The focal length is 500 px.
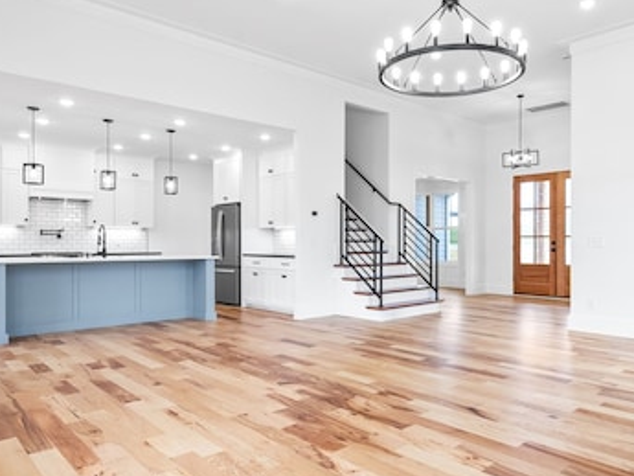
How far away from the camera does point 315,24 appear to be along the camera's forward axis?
18.6ft

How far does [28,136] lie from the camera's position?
8.40 m

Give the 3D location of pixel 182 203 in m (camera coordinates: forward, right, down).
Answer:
(10.83, -2.72, -0.73)

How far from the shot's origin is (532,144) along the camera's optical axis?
30.6ft

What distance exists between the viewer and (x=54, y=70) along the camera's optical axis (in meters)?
5.09

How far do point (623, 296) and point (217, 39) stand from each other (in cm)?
555

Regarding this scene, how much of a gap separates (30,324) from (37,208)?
377cm

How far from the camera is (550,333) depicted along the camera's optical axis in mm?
5580

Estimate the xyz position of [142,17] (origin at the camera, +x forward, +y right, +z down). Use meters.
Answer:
(5.54, -1.81, -2.34)

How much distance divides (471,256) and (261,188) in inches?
176

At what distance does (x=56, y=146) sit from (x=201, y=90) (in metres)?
4.23

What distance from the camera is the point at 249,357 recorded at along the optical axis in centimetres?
478

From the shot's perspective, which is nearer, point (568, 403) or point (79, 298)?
point (568, 403)

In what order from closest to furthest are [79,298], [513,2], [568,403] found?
[568,403]
[513,2]
[79,298]

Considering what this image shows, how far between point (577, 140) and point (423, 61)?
2.36 meters

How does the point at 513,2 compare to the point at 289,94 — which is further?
the point at 289,94

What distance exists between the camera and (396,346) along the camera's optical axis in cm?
511

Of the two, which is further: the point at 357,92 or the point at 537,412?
the point at 357,92

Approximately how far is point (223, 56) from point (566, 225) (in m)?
6.65

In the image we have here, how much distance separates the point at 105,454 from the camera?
8.84 ft

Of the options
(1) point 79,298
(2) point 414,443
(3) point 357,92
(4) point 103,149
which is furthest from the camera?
(4) point 103,149

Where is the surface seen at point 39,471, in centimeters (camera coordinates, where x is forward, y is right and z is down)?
(254, -129, 110)

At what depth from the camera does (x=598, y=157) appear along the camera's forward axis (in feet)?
18.1
